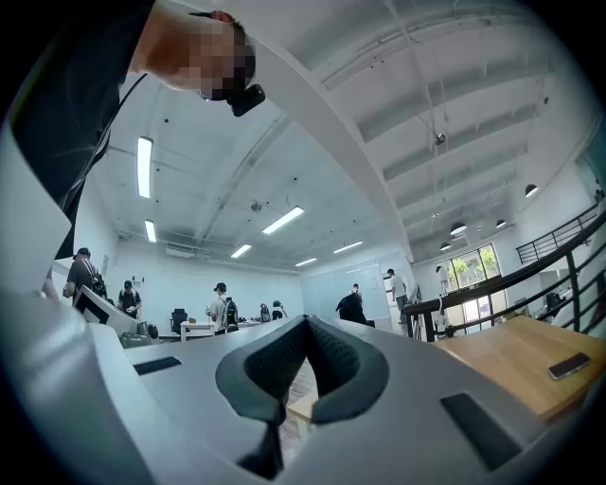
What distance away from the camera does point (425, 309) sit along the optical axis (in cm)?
82.8

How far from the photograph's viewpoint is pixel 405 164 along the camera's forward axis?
104.87 inches

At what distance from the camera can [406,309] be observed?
0.924 meters
